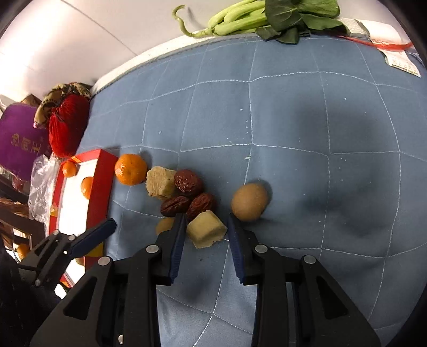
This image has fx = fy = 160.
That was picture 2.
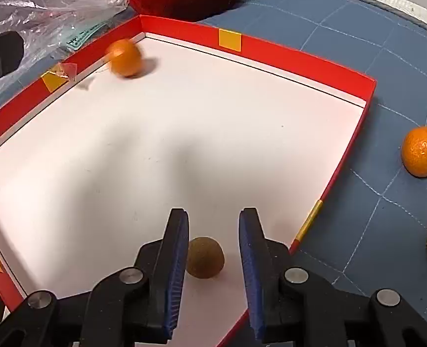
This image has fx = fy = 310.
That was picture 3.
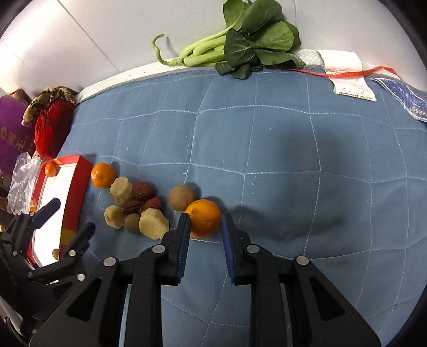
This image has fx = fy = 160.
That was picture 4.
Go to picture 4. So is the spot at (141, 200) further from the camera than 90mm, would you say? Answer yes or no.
Yes

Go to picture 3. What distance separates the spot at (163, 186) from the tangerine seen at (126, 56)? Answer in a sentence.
It comes to 140mm.

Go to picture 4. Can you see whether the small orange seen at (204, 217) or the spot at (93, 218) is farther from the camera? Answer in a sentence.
The spot at (93, 218) lies farther out.

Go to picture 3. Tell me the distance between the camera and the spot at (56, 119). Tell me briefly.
249mm.

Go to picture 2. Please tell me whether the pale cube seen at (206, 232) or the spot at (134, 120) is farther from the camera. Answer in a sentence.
The spot at (134, 120) is further away.

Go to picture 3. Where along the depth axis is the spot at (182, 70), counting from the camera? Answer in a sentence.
The spot at (182, 70) sits about 269mm away.

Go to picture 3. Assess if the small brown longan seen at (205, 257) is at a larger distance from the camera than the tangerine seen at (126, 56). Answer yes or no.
No

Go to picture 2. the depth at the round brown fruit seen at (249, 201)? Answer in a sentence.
The round brown fruit seen at (249, 201) sits about 98mm away.

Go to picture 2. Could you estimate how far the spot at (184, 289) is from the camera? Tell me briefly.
115mm or so.

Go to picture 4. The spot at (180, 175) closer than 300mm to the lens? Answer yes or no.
Yes

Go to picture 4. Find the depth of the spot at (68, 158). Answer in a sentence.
It's 224mm away.

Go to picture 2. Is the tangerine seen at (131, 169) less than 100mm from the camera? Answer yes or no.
No

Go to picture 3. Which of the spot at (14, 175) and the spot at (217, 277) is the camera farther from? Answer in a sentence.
The more distant is the spot at (14, 175).

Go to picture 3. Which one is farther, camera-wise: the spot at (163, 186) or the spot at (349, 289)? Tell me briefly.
the spot at (163, 186)

